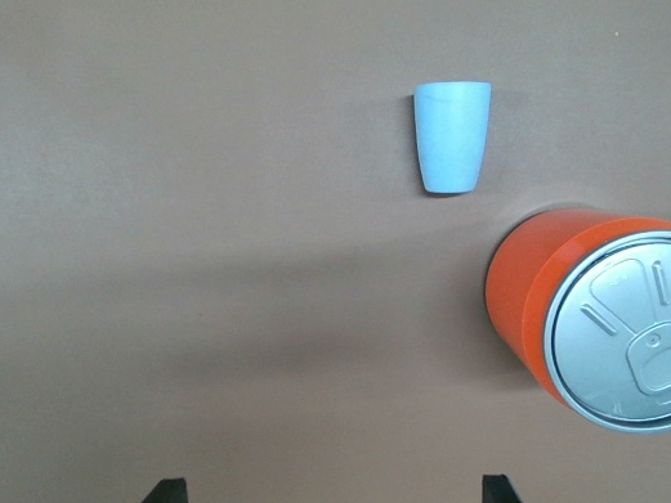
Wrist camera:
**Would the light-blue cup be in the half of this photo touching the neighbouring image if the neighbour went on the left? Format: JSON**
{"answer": "no"}

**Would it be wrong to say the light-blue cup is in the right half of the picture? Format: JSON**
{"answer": "no"}

